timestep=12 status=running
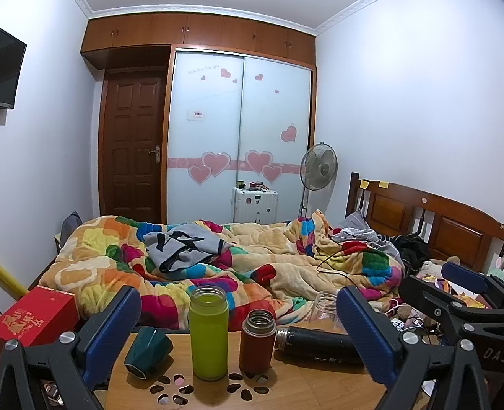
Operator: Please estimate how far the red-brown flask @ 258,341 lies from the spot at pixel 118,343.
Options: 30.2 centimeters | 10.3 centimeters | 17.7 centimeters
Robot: 30.2 centimeters
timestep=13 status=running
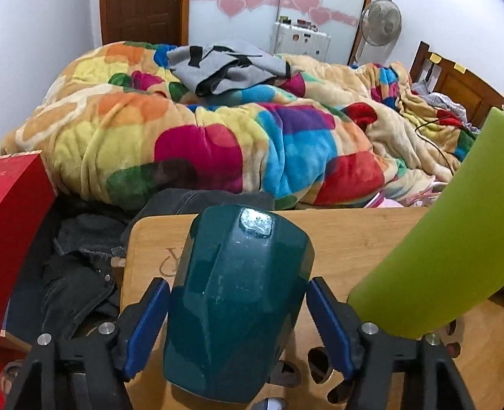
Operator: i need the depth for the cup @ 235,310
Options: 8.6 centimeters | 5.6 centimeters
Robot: 8.6 centimeters
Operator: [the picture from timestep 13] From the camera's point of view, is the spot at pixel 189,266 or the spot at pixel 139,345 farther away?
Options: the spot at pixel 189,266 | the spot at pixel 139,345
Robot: the spot at pixel 189,266
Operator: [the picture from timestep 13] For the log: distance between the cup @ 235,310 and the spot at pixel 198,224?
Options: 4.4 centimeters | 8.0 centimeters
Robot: 4.4 centimeters
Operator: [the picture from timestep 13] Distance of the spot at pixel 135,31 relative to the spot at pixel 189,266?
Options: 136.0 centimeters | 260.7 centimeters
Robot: 260.7 centimeters
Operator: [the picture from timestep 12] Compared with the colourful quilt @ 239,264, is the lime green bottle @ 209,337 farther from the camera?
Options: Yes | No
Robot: No
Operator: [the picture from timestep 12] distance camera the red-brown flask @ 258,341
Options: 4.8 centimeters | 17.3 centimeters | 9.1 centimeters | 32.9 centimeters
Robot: 32.9 centimeters
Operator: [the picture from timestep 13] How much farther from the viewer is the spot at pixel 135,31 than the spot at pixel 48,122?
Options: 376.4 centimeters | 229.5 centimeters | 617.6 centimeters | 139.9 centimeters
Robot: 139.9 centimeters
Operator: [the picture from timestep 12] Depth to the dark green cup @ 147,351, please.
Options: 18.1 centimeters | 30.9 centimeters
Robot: 30.9 centimeters
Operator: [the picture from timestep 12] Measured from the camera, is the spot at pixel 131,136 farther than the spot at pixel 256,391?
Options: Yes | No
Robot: Yes
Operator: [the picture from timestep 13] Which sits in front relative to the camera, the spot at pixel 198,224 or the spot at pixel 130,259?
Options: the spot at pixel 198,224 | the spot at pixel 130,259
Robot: the spot at pixel 198,224
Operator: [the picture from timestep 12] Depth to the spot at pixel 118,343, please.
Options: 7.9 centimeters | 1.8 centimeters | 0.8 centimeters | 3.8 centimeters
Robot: 7.9 centimeters
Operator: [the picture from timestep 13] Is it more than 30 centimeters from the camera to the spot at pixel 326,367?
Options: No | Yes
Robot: No
